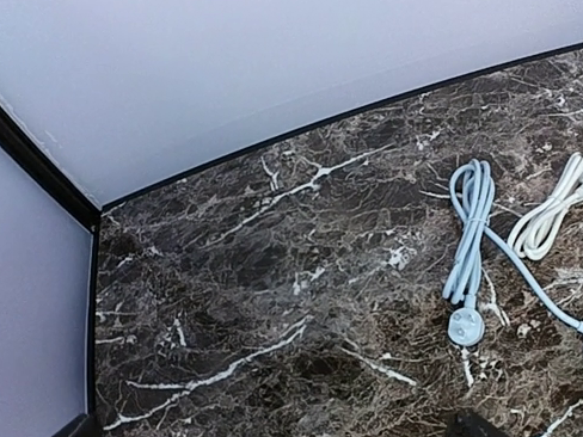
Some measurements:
Pixel (195, 125): less than 100 cm from camera?
(1) Yes
(2) No
Answer:
1
What's the camera depth reading for pixel (576, 394)?
(1) 30.5 cm
(2) 63.8 cm
(3) 44.1 cm
Answer:
1
Next, the distance between pixel (474, 61) and pixel (146, 145).
(1) 28.6 cm
(2) 101.3 cm
(3) 53.8 cm
Answer:
3
Going by depth from the camera, is pixel (474, 61) the nearer one relative to pixel (449, 295)?
(1) Yes
(2) No
Answer:
2
Camera-to-pixel (146, 145) range?
(1) 17.8 cm
(2) 107.5 cm
(3) 32.4 cm
(4) 59.0 cm
Answer:
4
does pixel (470, 109) exceed 33 cm in distance from the camera
(1) No
(2) Yes
Answer:
2
Distance of pixel (450, 96) from the lens?
(1) 201.2 cm
(2) 379.9 cm
(3) 106.5 cm
(4) 56.4 cm
Answer:
4
